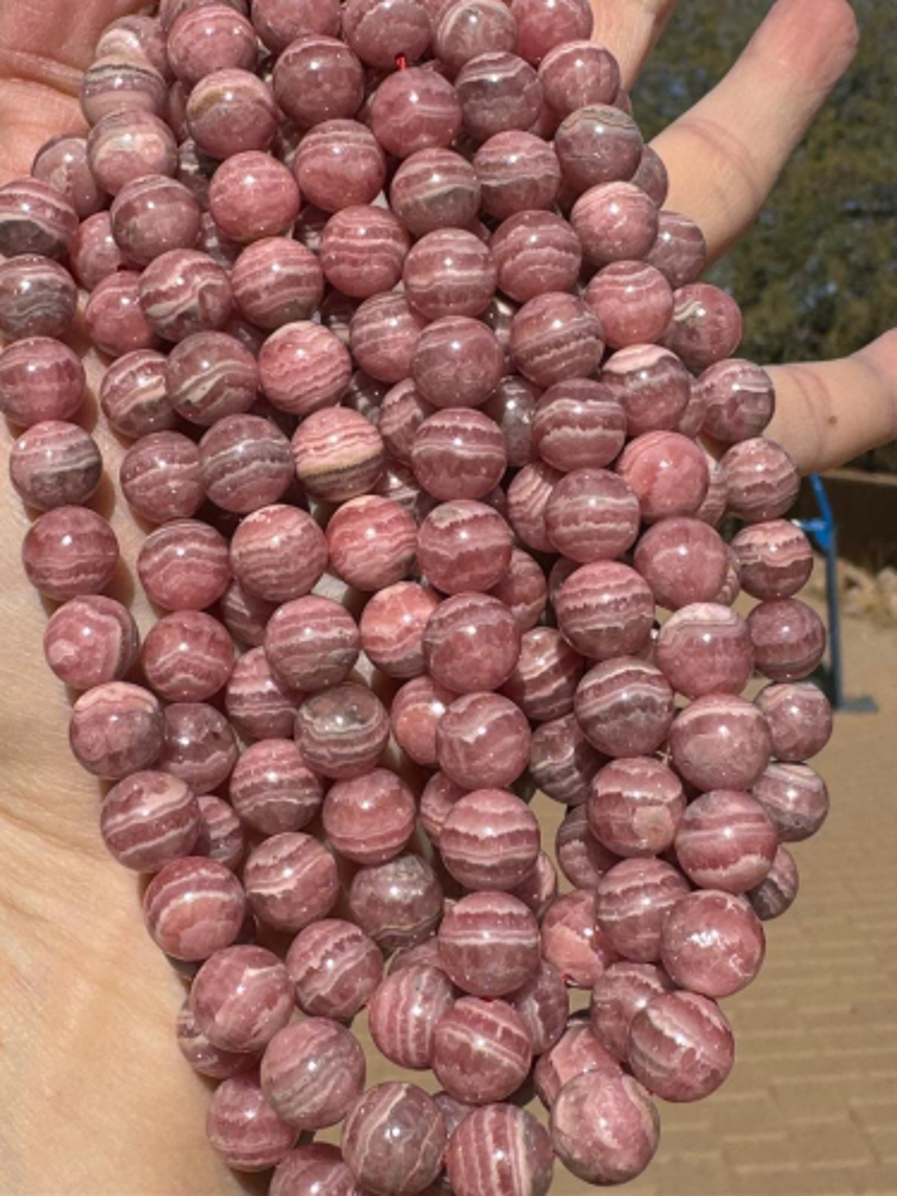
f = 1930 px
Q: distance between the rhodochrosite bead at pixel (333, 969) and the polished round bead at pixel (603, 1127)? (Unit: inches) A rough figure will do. About 1 in apart.
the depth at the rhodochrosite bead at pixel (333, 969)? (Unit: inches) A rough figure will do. I'd estimate 7 in.
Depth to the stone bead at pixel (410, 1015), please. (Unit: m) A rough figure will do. Maybe 0.18 m.
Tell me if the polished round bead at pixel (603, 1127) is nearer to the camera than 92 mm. no
